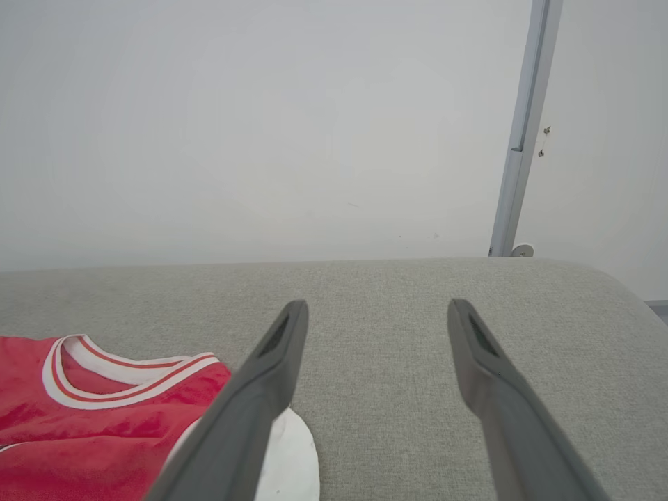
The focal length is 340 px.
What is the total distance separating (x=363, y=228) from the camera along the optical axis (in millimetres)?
610

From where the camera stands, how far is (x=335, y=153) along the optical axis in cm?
54.6

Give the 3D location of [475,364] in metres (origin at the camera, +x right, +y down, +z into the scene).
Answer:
(0.033, 0.026, 0.077)

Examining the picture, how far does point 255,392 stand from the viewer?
0.258 ft

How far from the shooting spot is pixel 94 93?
517mm

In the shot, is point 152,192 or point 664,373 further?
point 152,192

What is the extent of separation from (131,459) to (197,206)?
1.461 ft

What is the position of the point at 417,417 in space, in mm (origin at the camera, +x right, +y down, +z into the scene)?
(64, 127, 258)

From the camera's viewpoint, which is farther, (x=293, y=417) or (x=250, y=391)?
(x=293, y=417)

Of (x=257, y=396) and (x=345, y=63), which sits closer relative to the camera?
(x=257, y=396)

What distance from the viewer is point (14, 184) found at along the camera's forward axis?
59.7 cm

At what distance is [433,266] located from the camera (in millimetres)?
432

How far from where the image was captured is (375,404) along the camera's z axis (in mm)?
269

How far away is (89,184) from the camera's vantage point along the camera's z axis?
1.939 feet

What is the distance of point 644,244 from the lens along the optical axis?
0.643 meters

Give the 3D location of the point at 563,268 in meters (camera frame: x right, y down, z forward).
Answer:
(0.298, 0.023, 0.419)

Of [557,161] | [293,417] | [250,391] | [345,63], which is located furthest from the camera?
[557,161]

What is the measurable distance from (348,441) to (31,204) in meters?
0.667

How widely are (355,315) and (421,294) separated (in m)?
0.081

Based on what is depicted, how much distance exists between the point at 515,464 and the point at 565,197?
697 millimetres

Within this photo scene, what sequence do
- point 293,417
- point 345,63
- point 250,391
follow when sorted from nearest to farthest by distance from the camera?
point 250,391, point 293,417, point 345,63

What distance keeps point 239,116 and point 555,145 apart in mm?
523

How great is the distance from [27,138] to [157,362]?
1.564 ft
